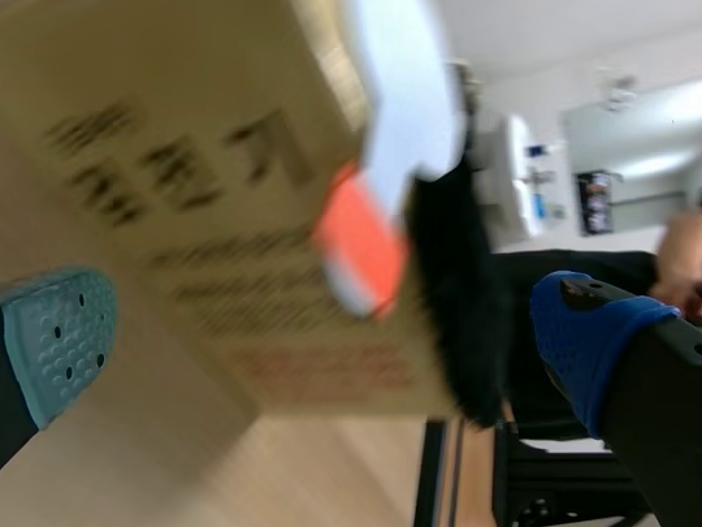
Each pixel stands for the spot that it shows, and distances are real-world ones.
> I'd like to know the distance between the spot at pixel (21, 329) and the spot at pixel (338, 175). Tell me briefly.
About 7.4 centimetres, straight-line.
> Need to know if the spot at pixel (20, 380) is further from the camera than the spot at pixel (562, 70).
no
> Is the spot at pixel (247, 499) set back farther from the camera than the spot at pixel (5, 484)?
yes
> Range to the spot at pixel (276, 117)? Answer in a sentence.
The depth is 11.9 centimetres.
> What is the direct line distance between the spot at pixel (562, 70) and the spot at pixel (276, 117)? Tell me briefly.
Roughly 255.8 centimetres.
> Is the spot at pixel (338, 175) located more distant from the camera compared to the spot at pixel (21, 329)?
yes
